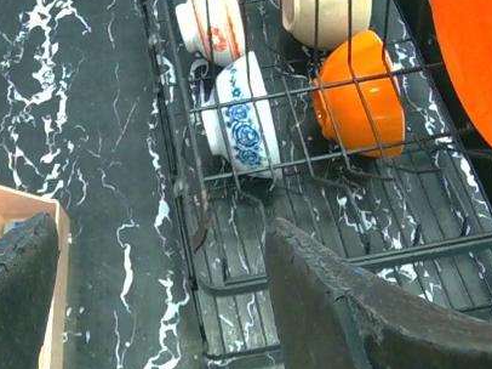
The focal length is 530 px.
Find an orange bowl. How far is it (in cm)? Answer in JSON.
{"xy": [358, 98], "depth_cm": 43.9}
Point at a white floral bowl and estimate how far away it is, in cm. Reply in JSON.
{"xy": [236, 123], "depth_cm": 43.2}
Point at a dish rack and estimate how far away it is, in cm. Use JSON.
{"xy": [429, 214], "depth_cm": 49.3}
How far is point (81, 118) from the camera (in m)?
0.573
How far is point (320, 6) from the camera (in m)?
0.494
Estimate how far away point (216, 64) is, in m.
0.539
